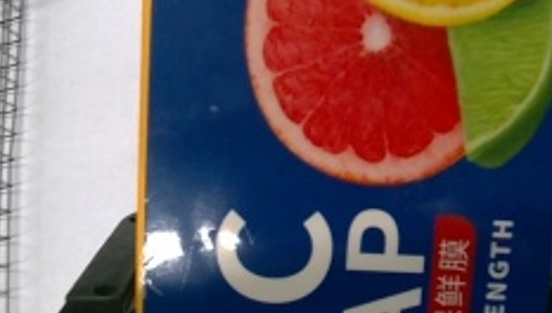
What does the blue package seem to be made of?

It seems to be made of glossy printed cardboard.

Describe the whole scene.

A glossy blue package fills most of the view, printed with slices of citrus fruit, large white letters and a red label with Chinese characters. A dark gripper part shows at the lower left, against a white surface with a wire grid along the left edge.

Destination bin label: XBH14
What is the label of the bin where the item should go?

Bin XBH14

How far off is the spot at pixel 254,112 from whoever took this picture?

~5.6 centimetres

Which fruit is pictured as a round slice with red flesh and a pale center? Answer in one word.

Grapefruit

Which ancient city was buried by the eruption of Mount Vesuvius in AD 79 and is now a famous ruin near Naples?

The city was Pompeii.

